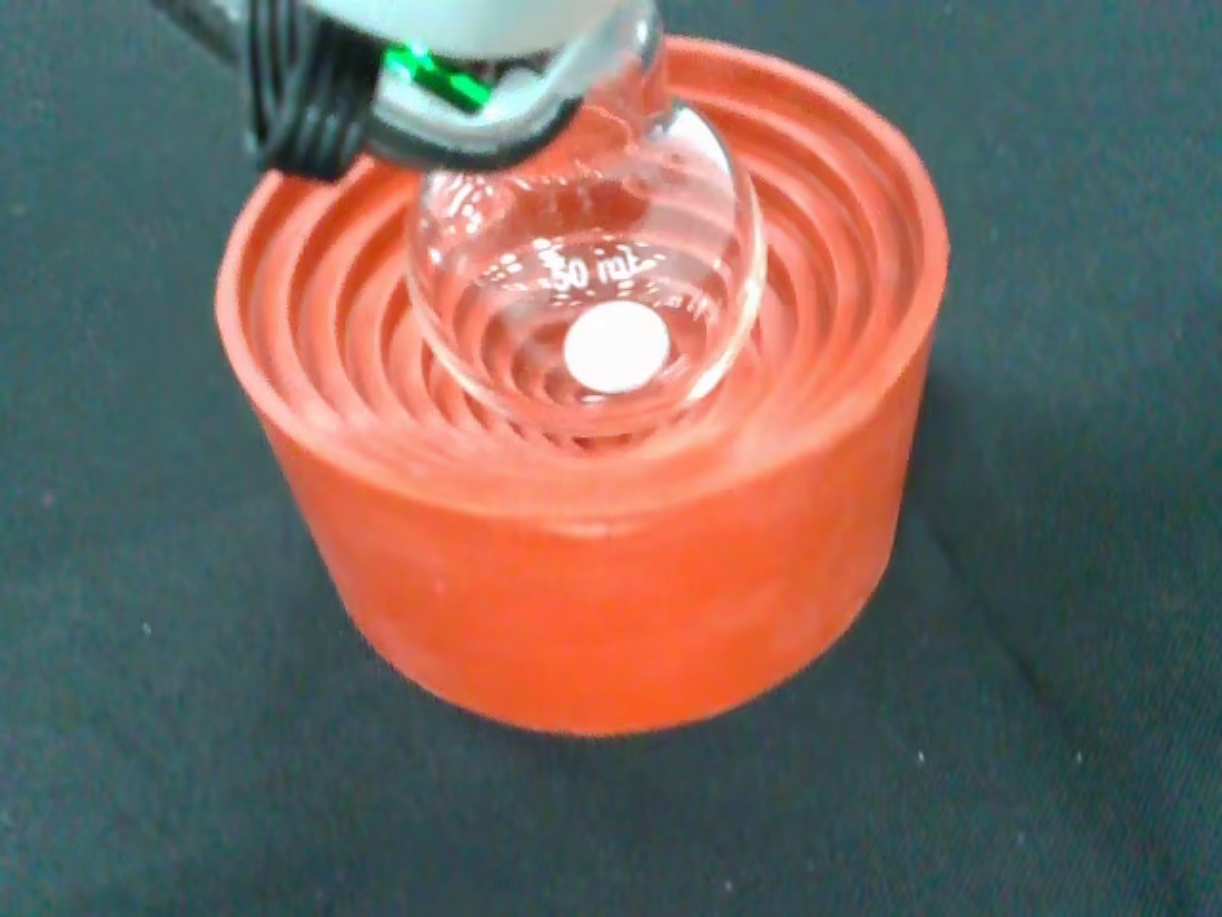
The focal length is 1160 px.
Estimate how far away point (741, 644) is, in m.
0.15
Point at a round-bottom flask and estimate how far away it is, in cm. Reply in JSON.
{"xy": [587, 277], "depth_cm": 14.7}
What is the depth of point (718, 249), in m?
0.15
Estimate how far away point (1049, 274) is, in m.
0.22
